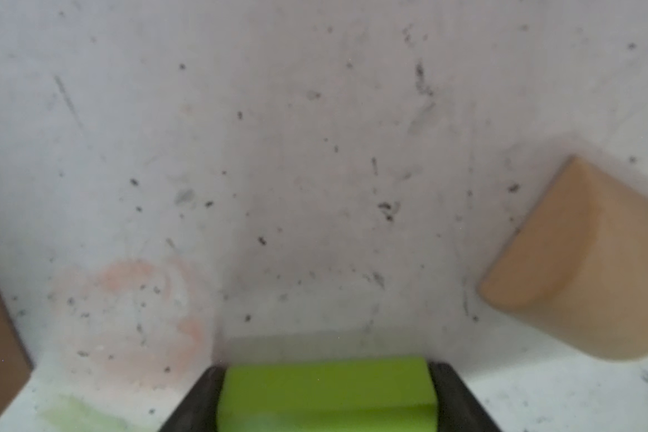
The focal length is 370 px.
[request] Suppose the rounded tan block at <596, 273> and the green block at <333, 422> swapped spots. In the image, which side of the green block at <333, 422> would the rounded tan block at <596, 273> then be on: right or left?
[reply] left
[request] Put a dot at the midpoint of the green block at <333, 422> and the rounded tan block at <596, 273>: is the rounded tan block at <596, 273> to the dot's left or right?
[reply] right
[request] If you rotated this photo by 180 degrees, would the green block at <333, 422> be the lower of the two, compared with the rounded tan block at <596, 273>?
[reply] no
